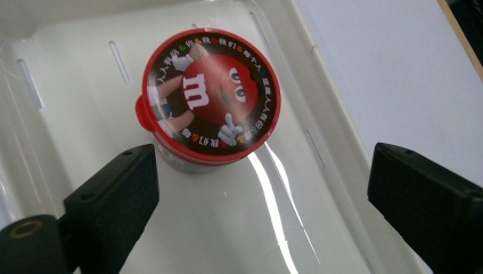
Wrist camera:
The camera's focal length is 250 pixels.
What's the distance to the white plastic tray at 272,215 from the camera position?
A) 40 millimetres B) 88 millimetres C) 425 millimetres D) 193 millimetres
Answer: D
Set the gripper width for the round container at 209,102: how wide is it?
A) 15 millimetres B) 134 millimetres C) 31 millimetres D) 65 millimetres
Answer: D
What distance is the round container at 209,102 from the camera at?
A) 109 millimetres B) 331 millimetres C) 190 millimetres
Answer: A
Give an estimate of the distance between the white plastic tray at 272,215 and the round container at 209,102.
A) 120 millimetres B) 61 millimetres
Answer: A
